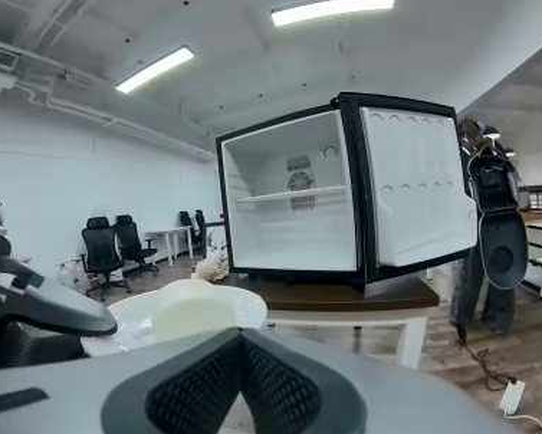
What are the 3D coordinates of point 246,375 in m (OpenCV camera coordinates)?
(-0.011, 0.080, 0.093)

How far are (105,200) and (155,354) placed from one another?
4283 mm

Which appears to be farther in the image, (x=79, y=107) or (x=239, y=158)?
(x=79, y=107)

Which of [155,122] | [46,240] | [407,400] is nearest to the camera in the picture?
[407,400]

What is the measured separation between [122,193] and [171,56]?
8.748 ft

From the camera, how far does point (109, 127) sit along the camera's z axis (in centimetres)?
339.1

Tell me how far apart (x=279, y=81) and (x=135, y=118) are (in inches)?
117.47

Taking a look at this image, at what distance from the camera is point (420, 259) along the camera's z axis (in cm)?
47.4

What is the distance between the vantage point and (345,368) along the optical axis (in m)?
0.070

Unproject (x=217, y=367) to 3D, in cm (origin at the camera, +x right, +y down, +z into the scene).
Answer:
(-2.2, 6.6, 8.1)

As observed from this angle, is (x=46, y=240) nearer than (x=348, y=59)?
Yes

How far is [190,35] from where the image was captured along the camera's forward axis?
2551 mm

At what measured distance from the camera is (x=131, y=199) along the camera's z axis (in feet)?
12.252

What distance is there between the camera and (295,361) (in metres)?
0.075

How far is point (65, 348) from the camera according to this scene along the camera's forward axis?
11.1 cm

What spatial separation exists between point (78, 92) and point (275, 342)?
444.4 centimetres

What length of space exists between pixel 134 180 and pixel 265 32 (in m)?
3.549

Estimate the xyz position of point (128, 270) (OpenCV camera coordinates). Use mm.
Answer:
(-2552, 968, 3363)

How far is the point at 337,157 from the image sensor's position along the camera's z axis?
742mm

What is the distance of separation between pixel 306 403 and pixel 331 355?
2.4 cm

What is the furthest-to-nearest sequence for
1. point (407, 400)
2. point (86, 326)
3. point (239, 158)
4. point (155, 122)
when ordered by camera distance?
point (155, 122)
point (239, 158)
point (86, 326)
point (407, 400)

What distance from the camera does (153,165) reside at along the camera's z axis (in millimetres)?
4320
